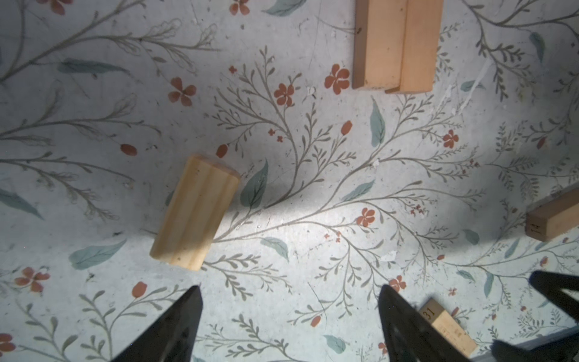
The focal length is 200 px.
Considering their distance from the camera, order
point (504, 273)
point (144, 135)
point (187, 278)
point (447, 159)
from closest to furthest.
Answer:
point (144, 135), point (187, 278), point (447, 159), point (504, 273)

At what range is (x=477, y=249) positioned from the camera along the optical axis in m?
0.196

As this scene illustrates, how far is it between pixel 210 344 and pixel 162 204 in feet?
0.354

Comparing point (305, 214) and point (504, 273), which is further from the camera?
point (504, 273)

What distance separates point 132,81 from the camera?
0.108 meters

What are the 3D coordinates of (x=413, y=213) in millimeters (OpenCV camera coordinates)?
(102, 25, 169)

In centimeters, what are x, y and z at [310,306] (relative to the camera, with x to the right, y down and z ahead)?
(1.6, 9.6, 16.7)

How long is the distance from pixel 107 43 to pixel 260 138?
87 millimetres

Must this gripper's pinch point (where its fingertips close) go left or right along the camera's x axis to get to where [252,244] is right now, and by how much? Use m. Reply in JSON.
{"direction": "left", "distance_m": 0.026}

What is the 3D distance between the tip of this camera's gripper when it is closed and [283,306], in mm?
79

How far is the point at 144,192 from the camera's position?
0.396 feet

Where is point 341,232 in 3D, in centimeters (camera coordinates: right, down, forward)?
(4.0, 3.7, 15.7)

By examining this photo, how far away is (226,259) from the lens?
142mm

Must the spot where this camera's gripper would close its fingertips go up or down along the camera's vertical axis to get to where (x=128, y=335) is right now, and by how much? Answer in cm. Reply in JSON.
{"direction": "down", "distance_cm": 4.7}

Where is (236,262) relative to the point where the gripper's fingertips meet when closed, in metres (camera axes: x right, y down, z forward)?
(-0.037, 0.003, 0.050)

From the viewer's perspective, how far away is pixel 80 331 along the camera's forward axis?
0.130 m

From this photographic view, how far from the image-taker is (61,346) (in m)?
0.130

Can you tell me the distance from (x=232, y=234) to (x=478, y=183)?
0.688 feet

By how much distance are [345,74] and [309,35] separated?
0.101 ft

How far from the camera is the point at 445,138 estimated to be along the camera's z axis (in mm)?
160

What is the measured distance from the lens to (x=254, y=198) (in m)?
0.136

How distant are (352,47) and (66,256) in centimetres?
20.9

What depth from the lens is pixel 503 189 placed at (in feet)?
0.611

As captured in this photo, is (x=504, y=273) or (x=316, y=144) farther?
(x=504, y=273)

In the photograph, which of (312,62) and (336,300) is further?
(336,300)

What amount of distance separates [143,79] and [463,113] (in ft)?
0.720

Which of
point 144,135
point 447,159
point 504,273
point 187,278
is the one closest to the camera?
point 144,135
